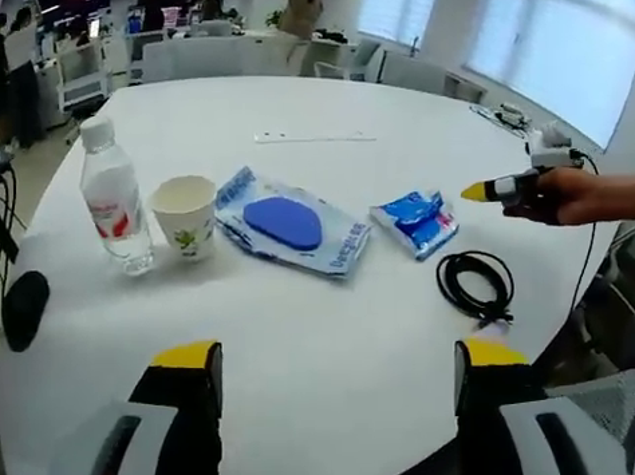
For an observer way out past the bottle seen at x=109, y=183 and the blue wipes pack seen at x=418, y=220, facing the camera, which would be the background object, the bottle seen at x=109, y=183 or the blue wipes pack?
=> the bottle
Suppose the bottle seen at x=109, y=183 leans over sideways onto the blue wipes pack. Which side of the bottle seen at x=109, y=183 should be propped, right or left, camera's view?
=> right
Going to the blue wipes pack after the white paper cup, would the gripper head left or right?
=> right
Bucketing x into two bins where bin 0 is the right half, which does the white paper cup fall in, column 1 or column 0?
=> column 1
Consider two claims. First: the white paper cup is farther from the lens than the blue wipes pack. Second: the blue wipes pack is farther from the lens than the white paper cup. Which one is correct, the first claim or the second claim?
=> the second claim
